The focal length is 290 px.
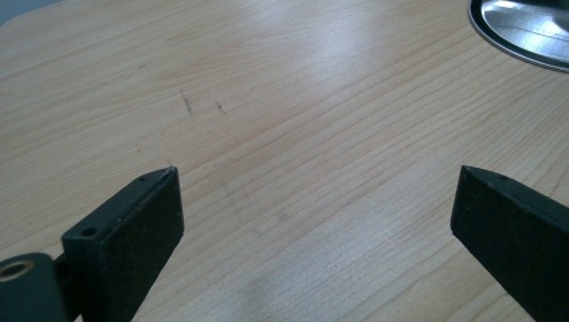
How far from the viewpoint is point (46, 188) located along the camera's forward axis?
7.64 inches

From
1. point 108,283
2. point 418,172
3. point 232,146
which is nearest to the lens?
point 108,283

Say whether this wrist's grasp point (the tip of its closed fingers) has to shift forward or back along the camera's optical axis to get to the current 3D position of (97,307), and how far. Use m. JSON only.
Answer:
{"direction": "back", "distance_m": 0.051}

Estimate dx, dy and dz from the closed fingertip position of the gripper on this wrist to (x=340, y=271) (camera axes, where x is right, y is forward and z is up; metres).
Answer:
(0.017, 0.028, -0.046)

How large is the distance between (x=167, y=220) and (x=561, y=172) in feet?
0.647

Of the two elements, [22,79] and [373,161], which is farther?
[22,79]

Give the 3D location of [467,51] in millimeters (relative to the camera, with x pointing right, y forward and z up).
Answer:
(139, 219, 83)

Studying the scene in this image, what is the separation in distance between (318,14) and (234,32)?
8.2cm

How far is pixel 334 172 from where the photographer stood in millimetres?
174

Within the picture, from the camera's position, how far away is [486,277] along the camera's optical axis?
0.132 metres

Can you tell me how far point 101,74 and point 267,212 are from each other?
0.213 m

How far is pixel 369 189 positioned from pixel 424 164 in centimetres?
3.7

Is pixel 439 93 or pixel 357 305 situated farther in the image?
pixel 439 93

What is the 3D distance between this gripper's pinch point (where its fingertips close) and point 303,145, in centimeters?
7.7

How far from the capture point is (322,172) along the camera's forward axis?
0.574 ft

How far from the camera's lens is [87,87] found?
0.252 m

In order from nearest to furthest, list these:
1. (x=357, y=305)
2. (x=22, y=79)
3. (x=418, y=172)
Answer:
(x=357, y=305) < (x=418, y=172) < (x=22, y=79)

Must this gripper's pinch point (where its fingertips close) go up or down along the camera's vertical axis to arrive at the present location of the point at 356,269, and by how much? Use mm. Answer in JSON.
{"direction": "down", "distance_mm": 45}

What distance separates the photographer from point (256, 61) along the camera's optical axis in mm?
245

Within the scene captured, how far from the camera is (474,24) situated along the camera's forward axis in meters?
0.235

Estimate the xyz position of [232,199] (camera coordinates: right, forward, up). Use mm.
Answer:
(-31, 172, -22)

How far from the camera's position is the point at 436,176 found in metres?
0.164

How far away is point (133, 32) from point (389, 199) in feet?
0.968

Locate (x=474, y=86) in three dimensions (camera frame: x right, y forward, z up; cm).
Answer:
(13.0, 19.8, 5.1)

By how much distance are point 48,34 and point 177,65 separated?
183 millimetres

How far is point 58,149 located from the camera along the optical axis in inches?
8.41

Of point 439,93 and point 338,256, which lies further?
point 439,93
